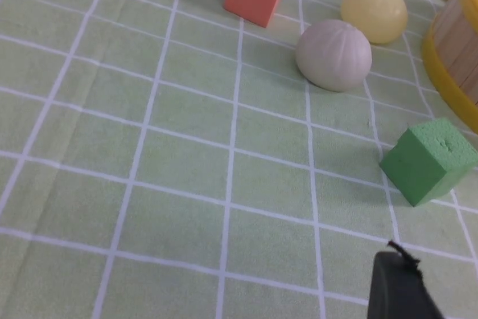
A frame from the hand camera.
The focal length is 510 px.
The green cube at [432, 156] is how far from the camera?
Depth: 28.0cm.
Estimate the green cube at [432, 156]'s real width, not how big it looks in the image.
Maybe 4.8cm.
